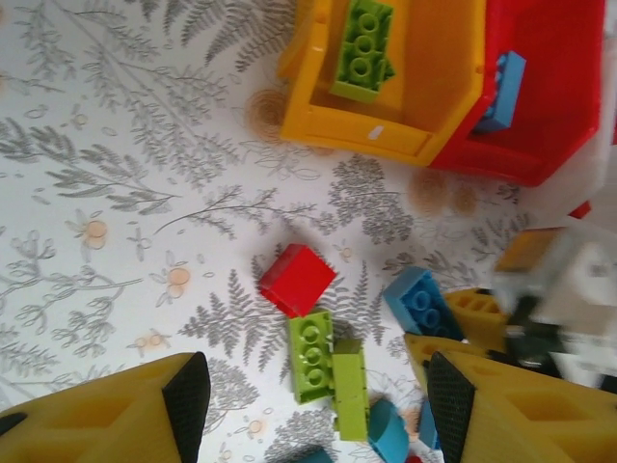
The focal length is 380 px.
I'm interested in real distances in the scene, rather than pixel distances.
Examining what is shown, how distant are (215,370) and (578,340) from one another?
0.694 ft

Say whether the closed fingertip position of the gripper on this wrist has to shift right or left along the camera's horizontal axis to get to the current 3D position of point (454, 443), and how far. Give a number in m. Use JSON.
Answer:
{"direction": "right", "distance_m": 0.028}

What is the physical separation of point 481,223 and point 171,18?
11.86 inches

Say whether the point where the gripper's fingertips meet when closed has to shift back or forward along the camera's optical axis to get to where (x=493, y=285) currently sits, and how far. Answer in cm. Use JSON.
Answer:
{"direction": "forward", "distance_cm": 7.6}

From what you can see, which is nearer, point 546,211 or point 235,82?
point 235,82

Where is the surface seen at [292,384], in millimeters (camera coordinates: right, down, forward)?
(-14, 113, 279)

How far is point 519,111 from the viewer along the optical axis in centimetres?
34.5

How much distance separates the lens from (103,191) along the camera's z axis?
0.233 metres

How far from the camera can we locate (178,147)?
9.80 inches

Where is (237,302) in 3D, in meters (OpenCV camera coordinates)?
(-0.052, 0.049, 0.264)

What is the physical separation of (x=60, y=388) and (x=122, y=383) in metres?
0.200

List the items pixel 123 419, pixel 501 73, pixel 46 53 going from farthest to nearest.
pixel 501 73 → pixel 46 53 → pixel 123 419

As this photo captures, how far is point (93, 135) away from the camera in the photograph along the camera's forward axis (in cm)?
23.0

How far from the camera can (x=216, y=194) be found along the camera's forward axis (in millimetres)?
258

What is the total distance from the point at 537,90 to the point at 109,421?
38.8 centimetres

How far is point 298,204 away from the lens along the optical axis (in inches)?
11.04

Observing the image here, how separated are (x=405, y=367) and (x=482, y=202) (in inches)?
6.55

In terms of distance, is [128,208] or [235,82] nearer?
[128,208]

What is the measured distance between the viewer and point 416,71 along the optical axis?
0.967 ft

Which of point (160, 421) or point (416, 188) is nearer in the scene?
point (160, 421)

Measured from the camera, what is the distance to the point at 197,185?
0.831ft

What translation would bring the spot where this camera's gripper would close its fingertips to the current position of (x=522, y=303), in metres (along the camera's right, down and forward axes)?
(0.087, -0.004, 0.064)

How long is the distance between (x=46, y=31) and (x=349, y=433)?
1.063 feet

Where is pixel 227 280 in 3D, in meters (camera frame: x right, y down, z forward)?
(-0.059, 0.033, 0.261)

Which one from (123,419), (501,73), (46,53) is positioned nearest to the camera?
(123,419)

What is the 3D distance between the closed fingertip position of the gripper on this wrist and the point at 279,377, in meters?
0.197

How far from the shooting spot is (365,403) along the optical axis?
27.0cm
